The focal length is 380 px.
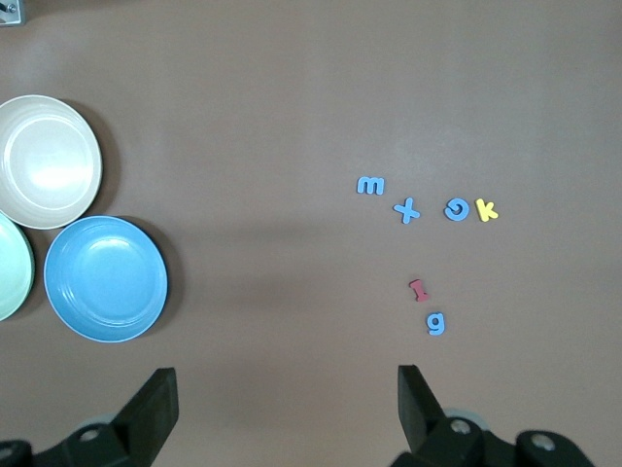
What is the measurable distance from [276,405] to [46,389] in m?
0.395

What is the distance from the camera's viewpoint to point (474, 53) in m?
0.514

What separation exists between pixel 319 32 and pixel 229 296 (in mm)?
409

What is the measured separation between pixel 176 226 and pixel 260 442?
373 mm

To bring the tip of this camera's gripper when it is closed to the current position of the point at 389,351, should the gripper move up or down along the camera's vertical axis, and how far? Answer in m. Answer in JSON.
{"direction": "down", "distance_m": 0.118}

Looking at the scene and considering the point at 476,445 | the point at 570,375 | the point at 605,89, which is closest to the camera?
the point at 476,445

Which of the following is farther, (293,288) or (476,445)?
(293,288)

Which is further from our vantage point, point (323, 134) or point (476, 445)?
point (323, 134)

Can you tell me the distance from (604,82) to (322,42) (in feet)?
1.271

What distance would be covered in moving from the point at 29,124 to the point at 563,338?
86.9 centimetres

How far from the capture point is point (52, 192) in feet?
1.925

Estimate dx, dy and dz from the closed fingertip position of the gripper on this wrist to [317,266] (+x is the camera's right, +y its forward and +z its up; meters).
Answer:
(0.017, 0.403, 0.013)

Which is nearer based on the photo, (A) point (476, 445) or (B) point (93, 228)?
(A) point (476, 445)

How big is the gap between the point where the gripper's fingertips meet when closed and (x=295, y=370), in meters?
0.451

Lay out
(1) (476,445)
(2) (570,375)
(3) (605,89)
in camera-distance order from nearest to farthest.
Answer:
(1) (476,445)
(3) (605,89)
(2) (570,375)

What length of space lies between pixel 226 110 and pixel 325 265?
0.271 m

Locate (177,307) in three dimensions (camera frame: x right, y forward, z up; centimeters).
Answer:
(-21.5, 59.3, -11.5)

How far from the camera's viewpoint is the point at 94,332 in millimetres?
593

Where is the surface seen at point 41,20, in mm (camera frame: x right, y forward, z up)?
(-409, 561, 322)

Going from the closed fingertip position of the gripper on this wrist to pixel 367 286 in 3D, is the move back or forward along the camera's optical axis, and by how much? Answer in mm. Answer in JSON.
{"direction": "forward", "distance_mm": 400}

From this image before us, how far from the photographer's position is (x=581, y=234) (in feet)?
1.734

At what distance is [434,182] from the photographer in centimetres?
53.8

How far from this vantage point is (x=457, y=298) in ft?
1.816

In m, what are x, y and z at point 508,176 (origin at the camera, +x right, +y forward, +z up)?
(0.276, 0.528, 0.083)

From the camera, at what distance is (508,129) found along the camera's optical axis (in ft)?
1.710

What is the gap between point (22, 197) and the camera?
58.9 centimetres

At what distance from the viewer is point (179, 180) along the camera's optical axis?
0.570 metres
